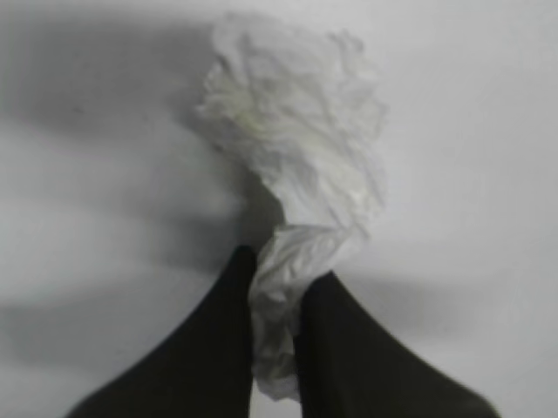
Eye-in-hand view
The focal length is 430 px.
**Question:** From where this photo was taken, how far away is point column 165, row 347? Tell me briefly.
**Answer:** Point column 165, row 347 is at a depth of 0.074 m.

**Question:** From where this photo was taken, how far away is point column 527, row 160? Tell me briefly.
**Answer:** Point column 527, row 160 is at a depth of 0.145 m.

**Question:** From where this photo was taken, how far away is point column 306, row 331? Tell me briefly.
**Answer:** Point column 306, row 331 is at a depth of 0.094 m.

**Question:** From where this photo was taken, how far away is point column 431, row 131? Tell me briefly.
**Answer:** Point column 431, row 131 is at a depth of 0.140 m.

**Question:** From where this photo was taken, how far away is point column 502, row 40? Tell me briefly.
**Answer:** Point column 502, row 40 is at a depth of 0.129 m.

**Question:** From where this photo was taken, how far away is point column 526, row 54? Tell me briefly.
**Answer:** Point column 526, row 54 is at a depth of 0.131 m.

